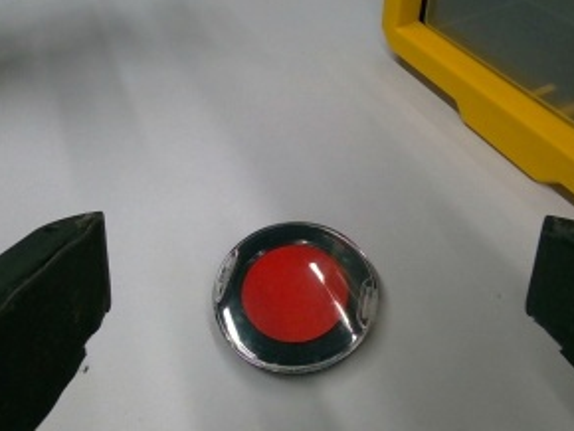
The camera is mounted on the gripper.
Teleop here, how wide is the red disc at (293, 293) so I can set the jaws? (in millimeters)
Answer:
Close to 39 millimeters.
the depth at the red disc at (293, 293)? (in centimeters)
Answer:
Its depth is about 16.2 centimeters.
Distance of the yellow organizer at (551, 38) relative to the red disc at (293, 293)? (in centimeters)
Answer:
About 15.1 centimeters apart.
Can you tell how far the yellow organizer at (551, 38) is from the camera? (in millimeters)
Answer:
The yellow organizer at (551, 38) sits about 179 millimeters away.
